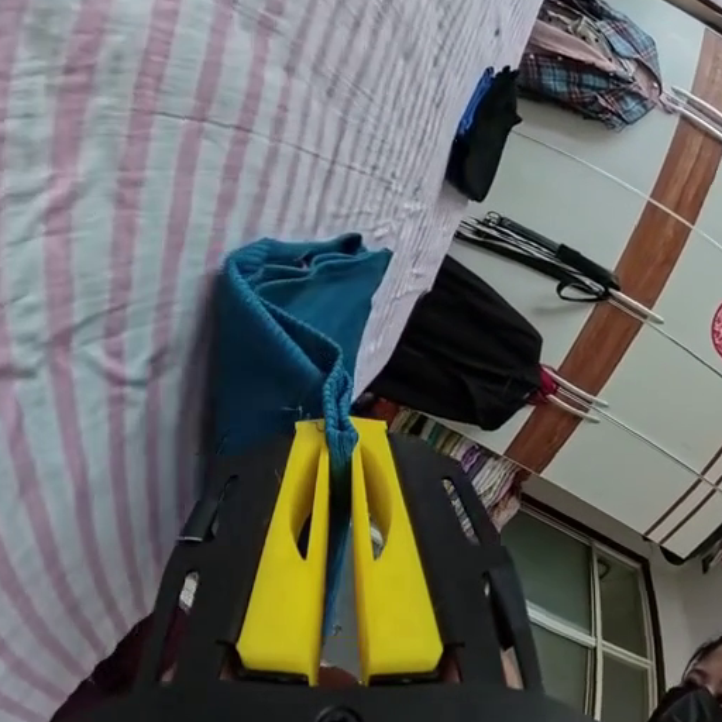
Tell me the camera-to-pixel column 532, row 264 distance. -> 1.75 m
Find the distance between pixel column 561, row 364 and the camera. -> 1.87 m
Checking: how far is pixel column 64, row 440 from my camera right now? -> 0.20 m
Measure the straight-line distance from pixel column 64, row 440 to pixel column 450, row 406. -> 1.89 m
